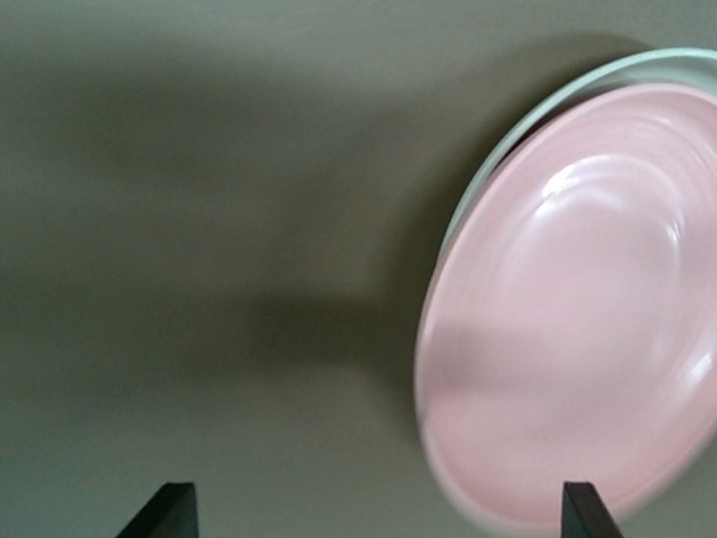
With 6.2 cm more along my pointing direction, would I still be short of the pink plate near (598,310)?
[a] No
[b] Yes
b
lateral/vertical alignment correction for the pink plate
[a] 9.0 cm right and 3.0 cm up
[b] 9.0 cm left and 3.0 cm down
[c] 9.0 cm left and 3.0 cm up
[d] 9.0 cm right and 3.0 cm down
a
